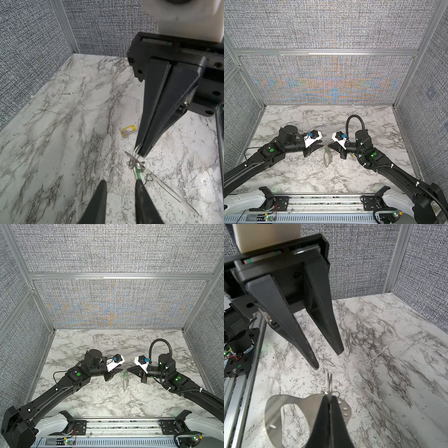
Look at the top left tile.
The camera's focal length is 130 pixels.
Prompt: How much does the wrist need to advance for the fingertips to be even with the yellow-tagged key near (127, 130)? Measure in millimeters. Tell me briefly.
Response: Approx. 267 millimeters.

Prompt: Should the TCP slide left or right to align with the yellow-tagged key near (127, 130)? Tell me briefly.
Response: Going by the photo, right.

